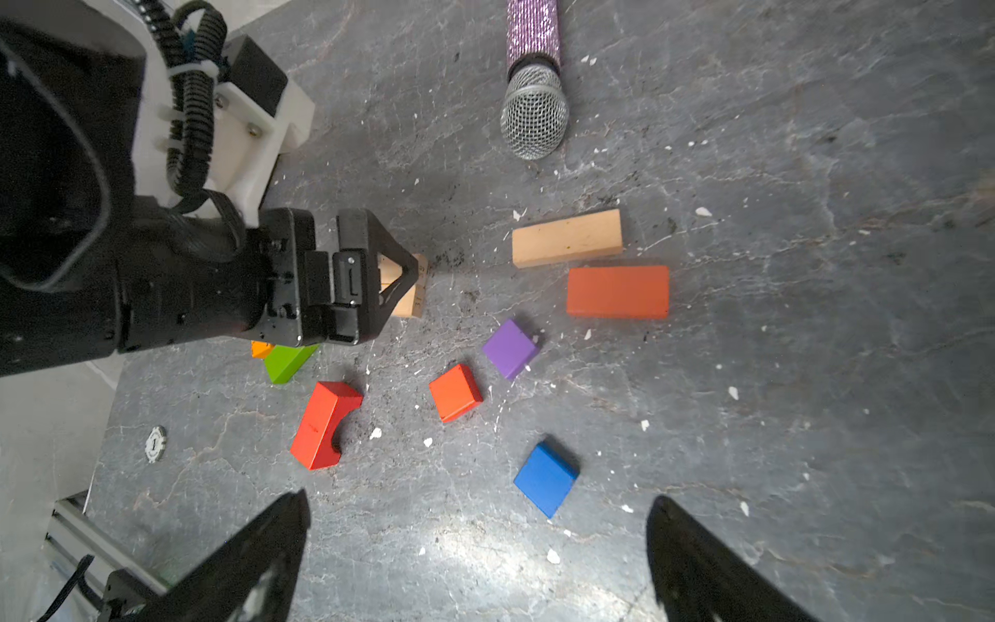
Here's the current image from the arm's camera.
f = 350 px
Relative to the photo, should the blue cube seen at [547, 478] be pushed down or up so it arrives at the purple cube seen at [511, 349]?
up

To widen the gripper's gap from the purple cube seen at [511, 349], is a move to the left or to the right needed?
left

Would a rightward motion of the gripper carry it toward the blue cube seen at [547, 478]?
yep

